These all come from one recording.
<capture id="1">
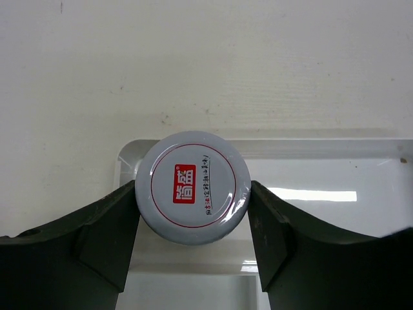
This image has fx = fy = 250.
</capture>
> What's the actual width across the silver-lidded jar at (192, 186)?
2.3 in
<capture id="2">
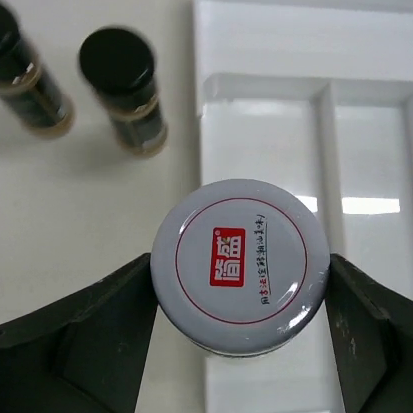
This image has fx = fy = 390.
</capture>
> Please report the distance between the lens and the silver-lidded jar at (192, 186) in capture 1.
5.1 in
